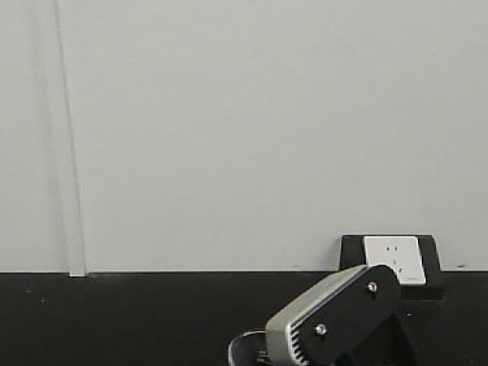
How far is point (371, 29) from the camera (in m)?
0.909
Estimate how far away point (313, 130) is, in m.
0.967
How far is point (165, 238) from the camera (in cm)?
104.6
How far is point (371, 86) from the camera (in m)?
0.941
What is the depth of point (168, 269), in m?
1.063
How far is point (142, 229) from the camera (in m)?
1.035
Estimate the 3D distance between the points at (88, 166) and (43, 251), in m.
0.171
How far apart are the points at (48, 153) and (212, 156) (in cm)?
25.1
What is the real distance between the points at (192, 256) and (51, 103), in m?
0.327
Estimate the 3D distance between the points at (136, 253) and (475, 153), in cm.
56.4
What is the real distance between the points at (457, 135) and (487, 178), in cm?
9.1
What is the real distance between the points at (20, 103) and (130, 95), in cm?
16.6
